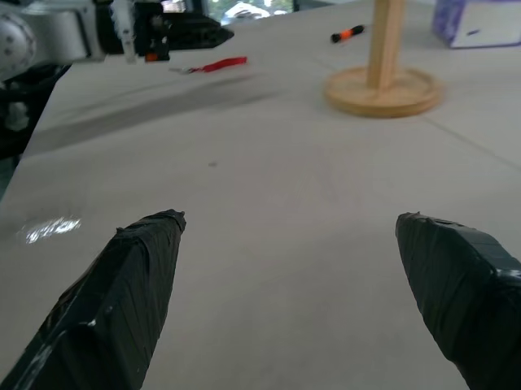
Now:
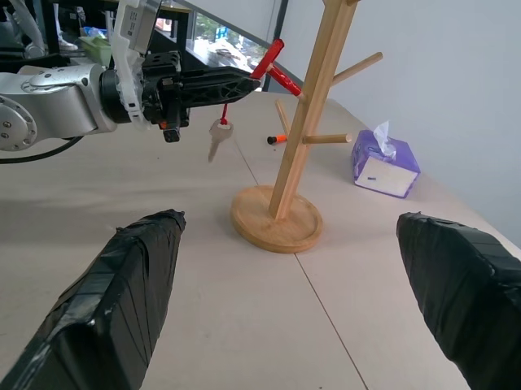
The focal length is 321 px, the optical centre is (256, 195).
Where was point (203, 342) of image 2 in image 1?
[356, 204]
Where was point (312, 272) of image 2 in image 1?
[447, 125]
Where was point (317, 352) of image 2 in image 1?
[501, 187]
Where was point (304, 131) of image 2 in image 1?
out of view
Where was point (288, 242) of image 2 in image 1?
[406, 102]
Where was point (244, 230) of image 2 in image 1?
[350, 104]
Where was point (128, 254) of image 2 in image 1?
on the gripper
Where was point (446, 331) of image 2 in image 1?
on the gripper
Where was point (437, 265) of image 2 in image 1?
on the gripper
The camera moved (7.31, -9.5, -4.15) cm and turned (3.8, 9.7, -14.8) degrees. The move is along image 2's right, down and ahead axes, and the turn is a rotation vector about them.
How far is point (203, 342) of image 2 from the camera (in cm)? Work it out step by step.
Same point in image 1: (356, 204)
Lens distortion: small
Without the rotation = (356, 204) rotated by (-3.8, -9.7, 14.8) degrees = (292, 242)
Parallax in y = 242 - 342 = -100 px
Pixels from centre = 242 - 195 = 47 px
Depth = (focal length * move down - pixels from centre * move ahead) / parallax = (321 * (-9.5) - 47 * (-4.15)) / (-100) = (-3049.5 - (-195.05)) / (-100) = -2854.45 / (-100) = 28.5 cm
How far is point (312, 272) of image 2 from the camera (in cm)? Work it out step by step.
Same point in image 1: (447, 125)
Lens distortion: small
Without the rotation = (447, 125) rotated by (-3.8, -9.7, 14.8) degrees = (387, 191)
Parallax in y = 191 - 272 = -81 px
Pixels from centre = 191 - 195 = -4 px
Depth = (focal length * move down - pixels from centre * move ahead) / parallax = (321 * (-9.5) - (-4) * (-4.15)) / (-81) = (-3049.5 - 16.6) / (-81) = -3066.1 / (-81) = 37.9 cm
